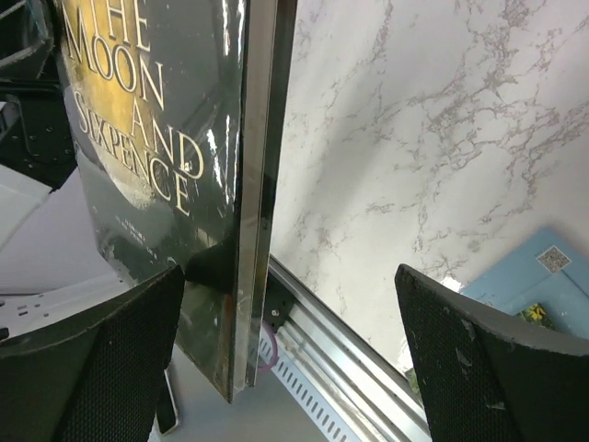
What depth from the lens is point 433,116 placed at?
0.426m

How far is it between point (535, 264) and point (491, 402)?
0.311 metres

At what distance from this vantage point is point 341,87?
527 mm

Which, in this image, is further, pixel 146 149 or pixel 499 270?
pixel 499 270

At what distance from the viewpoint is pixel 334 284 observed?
1.615 ft

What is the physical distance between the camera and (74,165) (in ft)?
1.041

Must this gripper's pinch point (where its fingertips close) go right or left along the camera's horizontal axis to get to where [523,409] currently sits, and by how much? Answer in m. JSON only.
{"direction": "right", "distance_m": 0.045}

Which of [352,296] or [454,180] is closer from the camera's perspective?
[454,180]

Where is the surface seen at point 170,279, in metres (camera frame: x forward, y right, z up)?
(0.132, -0.045, -0.021)

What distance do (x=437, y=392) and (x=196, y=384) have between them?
0.662m

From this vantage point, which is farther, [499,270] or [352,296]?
[352,296]

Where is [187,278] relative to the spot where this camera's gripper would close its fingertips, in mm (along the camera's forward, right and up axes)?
(3, -43, -3)

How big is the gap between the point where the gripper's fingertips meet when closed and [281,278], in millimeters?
415

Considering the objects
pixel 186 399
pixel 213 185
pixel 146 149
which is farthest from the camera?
pixel 186 399

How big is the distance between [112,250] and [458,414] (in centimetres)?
19.4

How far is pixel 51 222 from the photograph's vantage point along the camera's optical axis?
646mm

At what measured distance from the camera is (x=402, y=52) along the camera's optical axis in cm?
46.6

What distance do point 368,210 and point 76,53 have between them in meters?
0.375

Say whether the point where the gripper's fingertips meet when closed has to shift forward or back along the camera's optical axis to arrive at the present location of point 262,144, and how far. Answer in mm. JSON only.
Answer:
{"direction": "back", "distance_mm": 45}

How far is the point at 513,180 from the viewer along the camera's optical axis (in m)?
0.360

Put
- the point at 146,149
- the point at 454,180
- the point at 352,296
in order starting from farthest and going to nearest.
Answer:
1. the point at 352,296
2. the point at 454,180
3. the point at 146,149

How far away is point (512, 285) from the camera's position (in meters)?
0.337

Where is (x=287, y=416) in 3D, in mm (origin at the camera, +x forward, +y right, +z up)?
(516, -7, -282)

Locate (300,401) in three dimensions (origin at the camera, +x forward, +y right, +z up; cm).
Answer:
(50.3, 1.1, -25.4)

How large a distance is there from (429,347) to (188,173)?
0.315ft

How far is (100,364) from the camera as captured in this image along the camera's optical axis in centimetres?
8.4

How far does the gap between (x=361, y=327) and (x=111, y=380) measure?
0.402m
